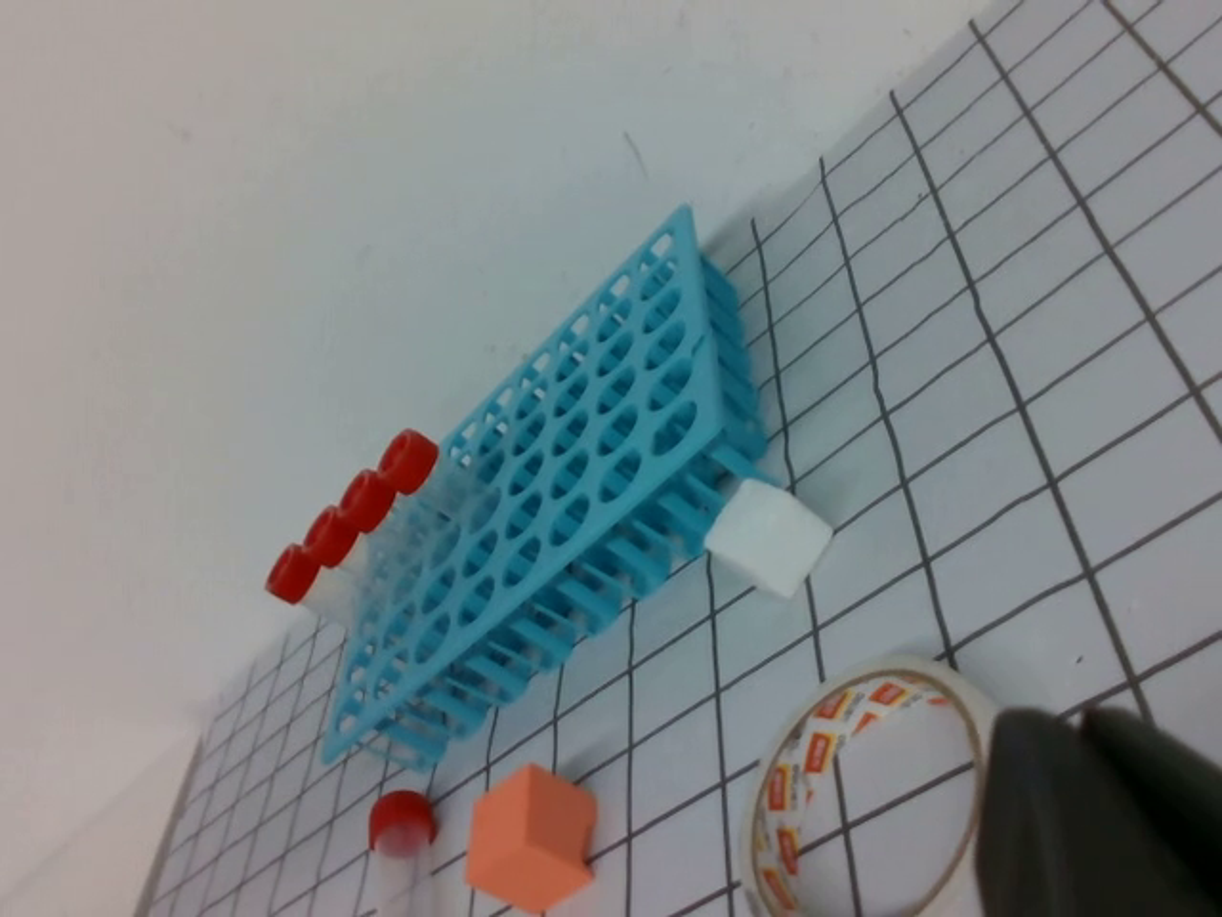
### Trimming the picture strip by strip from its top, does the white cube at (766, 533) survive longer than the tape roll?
No.

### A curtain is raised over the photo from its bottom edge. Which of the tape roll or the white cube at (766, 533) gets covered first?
The tape roll.

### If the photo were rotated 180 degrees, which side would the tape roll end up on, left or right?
Left.

